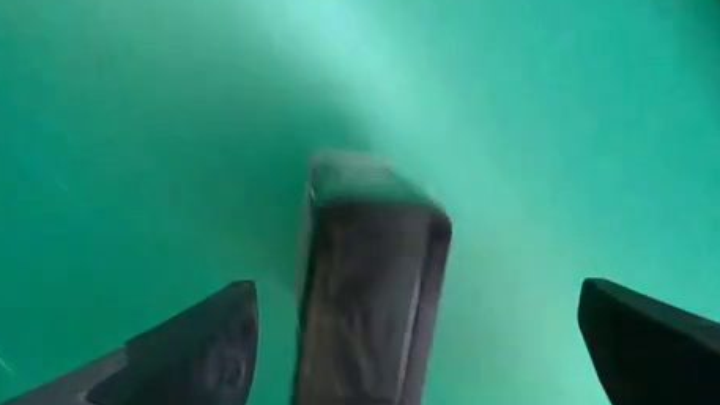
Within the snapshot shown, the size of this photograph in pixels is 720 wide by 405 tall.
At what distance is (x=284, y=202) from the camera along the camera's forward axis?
0.191m

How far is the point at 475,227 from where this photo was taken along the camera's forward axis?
0.202 m

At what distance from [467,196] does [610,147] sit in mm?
62

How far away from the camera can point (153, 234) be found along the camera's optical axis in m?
0.188

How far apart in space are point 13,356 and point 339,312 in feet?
0.498

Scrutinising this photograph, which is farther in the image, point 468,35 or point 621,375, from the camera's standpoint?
point 468,35

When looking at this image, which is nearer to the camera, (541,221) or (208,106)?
(208,106)

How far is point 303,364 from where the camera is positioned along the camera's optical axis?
114 mm

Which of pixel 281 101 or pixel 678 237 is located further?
pixel 678 237

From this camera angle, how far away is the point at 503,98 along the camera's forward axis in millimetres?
192

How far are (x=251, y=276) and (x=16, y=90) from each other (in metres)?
0.101

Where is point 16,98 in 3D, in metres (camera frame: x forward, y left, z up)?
(0.174, 0.115, 0.035)

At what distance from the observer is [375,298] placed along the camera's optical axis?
0.370 ft

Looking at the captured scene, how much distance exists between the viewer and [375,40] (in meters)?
0.183

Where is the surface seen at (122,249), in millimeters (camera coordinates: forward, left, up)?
(188, 87, -17)

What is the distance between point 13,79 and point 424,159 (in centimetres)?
14.3

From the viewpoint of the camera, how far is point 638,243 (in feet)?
0.696
